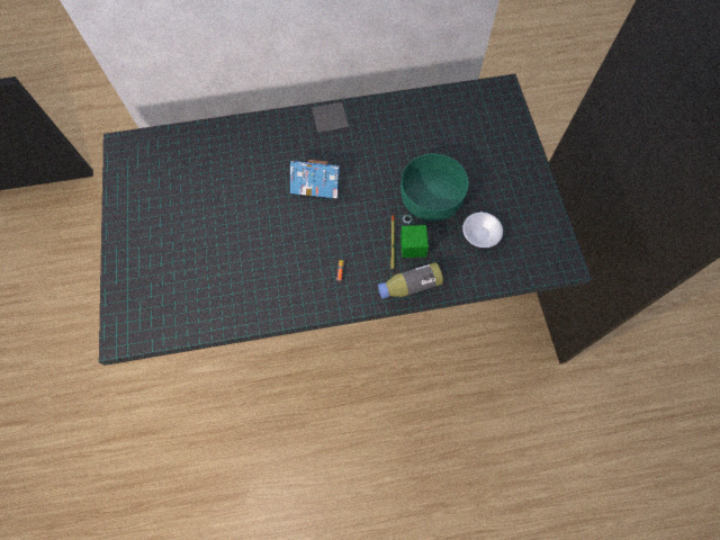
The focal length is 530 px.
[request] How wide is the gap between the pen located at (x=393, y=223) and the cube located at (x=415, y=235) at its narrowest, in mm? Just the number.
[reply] 13
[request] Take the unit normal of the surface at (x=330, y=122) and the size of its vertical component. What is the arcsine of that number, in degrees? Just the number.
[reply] 90
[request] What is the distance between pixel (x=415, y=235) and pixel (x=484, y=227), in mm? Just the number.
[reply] 164
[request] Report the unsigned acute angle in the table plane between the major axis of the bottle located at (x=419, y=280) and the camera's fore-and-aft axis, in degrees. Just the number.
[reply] 74
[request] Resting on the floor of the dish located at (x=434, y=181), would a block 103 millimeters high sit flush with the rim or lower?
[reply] No
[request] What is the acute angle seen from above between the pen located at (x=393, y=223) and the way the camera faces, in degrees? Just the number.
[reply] 3
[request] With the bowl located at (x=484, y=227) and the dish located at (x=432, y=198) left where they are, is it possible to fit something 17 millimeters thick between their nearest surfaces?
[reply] Yes
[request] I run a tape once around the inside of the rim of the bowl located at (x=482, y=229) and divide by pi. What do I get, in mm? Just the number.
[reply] 76
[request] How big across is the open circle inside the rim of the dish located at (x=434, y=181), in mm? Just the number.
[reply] 139
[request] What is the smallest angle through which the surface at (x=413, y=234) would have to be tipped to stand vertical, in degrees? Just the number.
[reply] 90
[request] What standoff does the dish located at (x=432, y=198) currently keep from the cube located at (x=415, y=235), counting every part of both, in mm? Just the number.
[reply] 33
